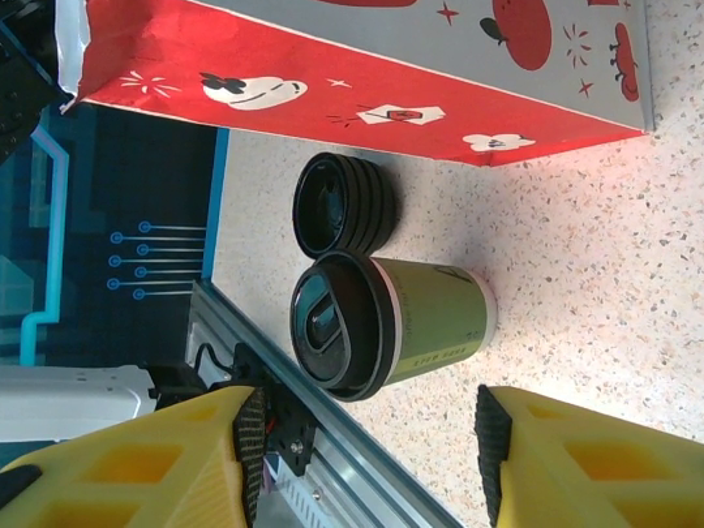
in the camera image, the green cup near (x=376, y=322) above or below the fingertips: Above.
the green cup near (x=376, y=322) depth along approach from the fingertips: 15.4 centimetres.
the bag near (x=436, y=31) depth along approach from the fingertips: 11.9 centimetres.
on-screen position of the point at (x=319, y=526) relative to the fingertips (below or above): Below.
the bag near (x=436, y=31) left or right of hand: Right.
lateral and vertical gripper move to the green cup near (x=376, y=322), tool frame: Right 0.6 centimetres; down 9.9 centimetres.
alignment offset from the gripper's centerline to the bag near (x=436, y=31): Right 2.4 centimetres; up 5.3 centimetres.
